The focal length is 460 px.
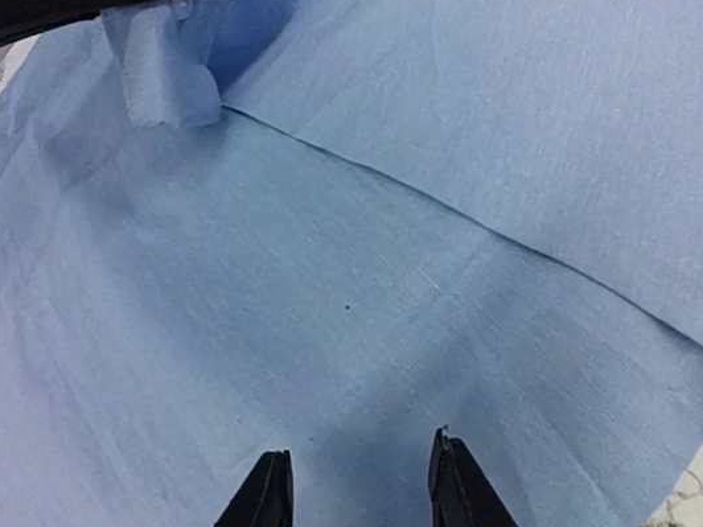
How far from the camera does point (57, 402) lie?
0.594ft

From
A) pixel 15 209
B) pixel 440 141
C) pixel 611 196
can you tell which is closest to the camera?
pixel 611 196

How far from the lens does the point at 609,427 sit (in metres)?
0.11

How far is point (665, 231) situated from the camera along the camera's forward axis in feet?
0.39

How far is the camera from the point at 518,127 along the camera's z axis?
14.3 cm

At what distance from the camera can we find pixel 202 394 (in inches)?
6.13

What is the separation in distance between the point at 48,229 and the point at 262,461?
207 millimetres

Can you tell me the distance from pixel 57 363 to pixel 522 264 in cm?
20.8

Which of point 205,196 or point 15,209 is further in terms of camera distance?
point 15,209

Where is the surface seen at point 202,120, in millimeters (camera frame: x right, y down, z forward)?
(-58, -55, 166)

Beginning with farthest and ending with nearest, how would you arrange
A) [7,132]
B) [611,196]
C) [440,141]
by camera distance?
1. [7,132]
2. [440,141]
3. [611,196]

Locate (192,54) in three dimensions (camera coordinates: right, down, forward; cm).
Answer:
(-5.8, -7.6, 14.7)

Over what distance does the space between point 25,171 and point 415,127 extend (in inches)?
9.95

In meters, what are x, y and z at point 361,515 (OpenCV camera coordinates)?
(0.003, 0.079, 0.127)

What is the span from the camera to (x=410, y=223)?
0.15m

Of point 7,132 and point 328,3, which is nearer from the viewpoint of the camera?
point 328,3

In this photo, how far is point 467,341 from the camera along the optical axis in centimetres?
13.2

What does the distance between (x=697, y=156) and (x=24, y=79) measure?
0.44 metres

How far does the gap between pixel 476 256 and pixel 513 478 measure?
0.07 meters

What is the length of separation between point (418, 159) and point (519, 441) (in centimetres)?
9.7

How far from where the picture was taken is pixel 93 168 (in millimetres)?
214

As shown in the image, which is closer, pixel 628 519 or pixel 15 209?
pixel 628 519

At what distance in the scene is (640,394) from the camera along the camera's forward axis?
111mm
